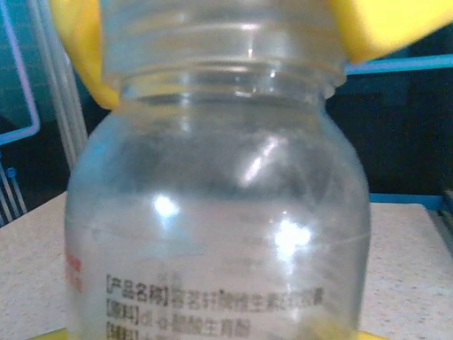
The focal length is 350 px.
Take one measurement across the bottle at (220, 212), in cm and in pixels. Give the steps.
Real size ≈ 5.2 cm
Edge pixels: (65, 212), (369, 212)
Size in the image = 369 - 65 = 304 px
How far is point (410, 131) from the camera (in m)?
0.561
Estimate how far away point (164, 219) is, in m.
0.049
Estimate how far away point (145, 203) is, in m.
0.050
